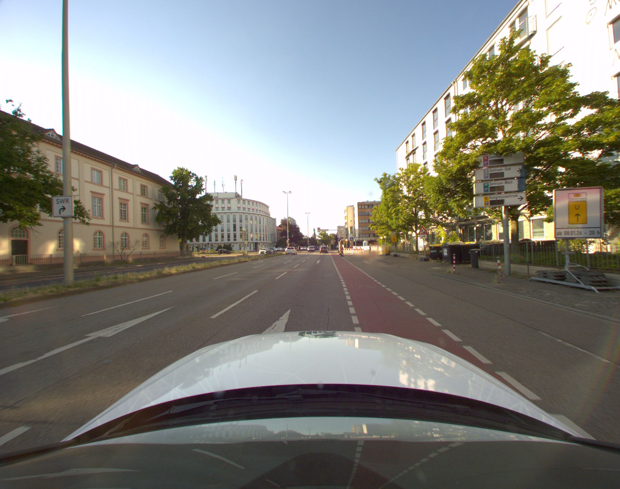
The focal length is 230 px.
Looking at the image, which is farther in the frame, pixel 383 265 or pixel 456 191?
pixel 383 265

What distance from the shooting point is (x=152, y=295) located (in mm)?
7650

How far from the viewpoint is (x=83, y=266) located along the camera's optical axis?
22473 mm

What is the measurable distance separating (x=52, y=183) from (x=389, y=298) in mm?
29245

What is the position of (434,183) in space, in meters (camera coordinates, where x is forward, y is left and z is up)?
(11.53, -6.00, 2.95)

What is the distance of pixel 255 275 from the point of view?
1243cm

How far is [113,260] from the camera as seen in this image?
30027mm

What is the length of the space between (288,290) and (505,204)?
9644mm

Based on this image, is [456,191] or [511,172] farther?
[456,191]

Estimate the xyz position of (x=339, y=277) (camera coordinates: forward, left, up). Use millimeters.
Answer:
(11063, -1175, -1628)

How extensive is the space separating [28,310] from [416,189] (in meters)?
25.5

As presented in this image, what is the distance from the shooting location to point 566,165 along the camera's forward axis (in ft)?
33.5

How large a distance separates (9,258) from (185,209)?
21.7 meters

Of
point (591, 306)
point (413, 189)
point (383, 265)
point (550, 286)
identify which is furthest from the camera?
point (413, 189)

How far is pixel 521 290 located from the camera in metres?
7.03

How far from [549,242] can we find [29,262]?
4067cm

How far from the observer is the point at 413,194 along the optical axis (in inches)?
891

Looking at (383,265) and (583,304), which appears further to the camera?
(383,265)

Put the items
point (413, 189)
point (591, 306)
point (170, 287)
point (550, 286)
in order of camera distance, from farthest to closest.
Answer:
point (413, 189) > point (170, 287) > point (550, 286) > point (591, 306)

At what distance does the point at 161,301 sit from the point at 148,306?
621 millimetres

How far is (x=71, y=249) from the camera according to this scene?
25191 mm

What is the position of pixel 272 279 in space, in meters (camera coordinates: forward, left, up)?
(11.02, 1.98, -1.68)

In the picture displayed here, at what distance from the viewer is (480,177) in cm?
998
